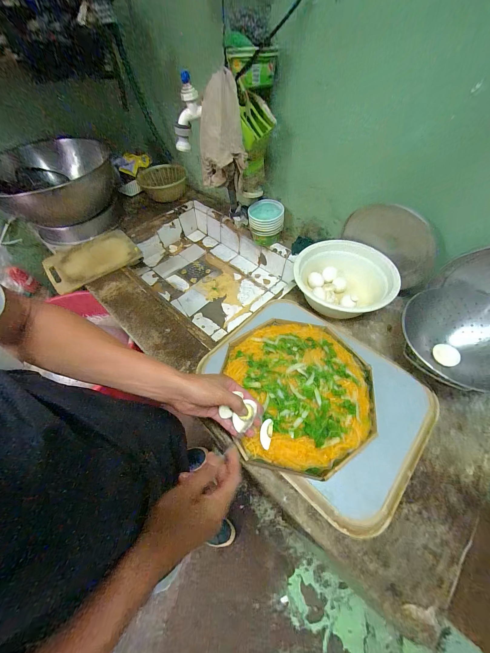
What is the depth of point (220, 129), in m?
0.54
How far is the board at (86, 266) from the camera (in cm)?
80.0
